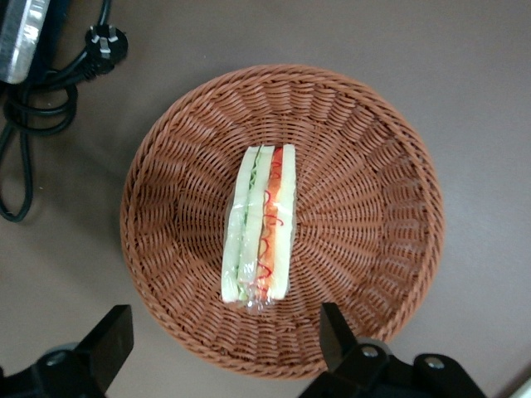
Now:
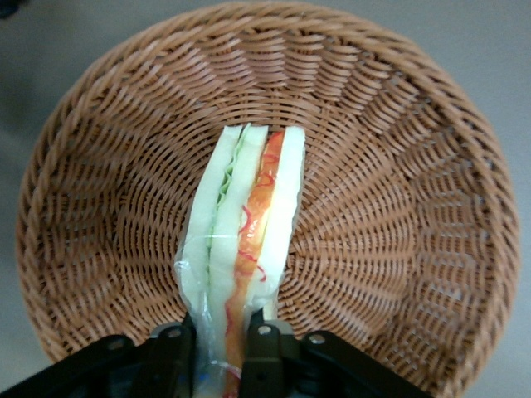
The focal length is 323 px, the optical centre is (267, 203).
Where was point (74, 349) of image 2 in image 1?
[154, 289]
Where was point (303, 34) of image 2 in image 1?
[301, 82]
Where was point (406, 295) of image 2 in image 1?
[379, 253]
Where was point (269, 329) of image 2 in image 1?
on the gripper
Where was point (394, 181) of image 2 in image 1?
[365, 173]
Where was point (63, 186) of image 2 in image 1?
[149, 181]
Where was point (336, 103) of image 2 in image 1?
[324, 122]
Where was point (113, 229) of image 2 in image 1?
[175, 211]
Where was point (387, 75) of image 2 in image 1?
[354, 105]
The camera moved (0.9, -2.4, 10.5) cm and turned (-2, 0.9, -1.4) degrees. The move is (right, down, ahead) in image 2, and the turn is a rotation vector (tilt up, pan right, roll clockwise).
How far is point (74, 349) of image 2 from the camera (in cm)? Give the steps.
In image 1: (154, 289)
Lens distortion: small
With the camera's turn undone = (154, 289) rotated by (2, -0.9, 1.4) degrees = (147, 275)
Disparity in y = 275 - 349 = -74 px
Pixels from centre = 275 - 203 = 72 px
Depth = (focal length * move down - pixels from centre * move ahead) / disparity = (323 * (-2.4) - 72 * 10.5) / (-74) = (-775.2 - 756) / (-74) = -1531.2 / (-74) = 20.7 cm
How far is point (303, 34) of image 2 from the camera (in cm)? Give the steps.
In image 1: (301, 82)
Lens distortion: small
With the camera's turn undone = (301, 82) rotated by (2, -0.9, 1.4) degrees = (299, 70)
Disparity in y = 70 - 34 = 36 px
Pixels from centre = 70 - 203 = -133 px
Depth = (focal length * move down - pixels from centre * move ahead) / disparity = (323 * (-2.4) - (-133) * 10.5) / 36 = (-775.2 - (-1396.5)) / 36 = 621.3 / 36 = 17.3 cm
